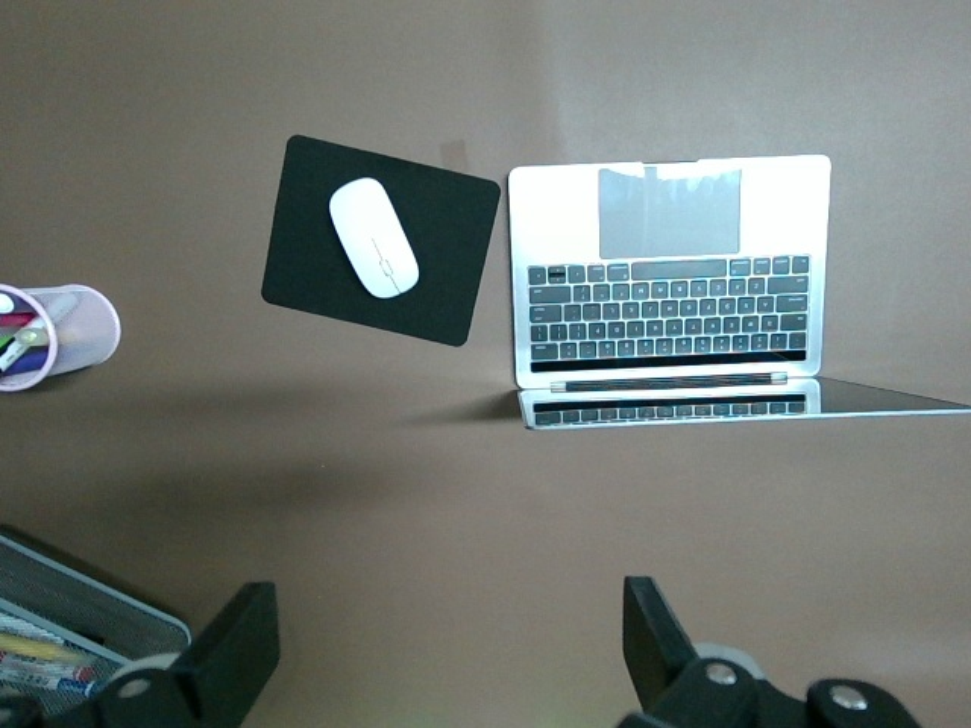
Question: Counting sideways only, which of the laptop or the white mouse sits farther from the left side of the frame?
Answer: The laptop

Question: Suppose the laptop gets bumped rightward in the photo. Does that move it toward the centre?
Answer: No

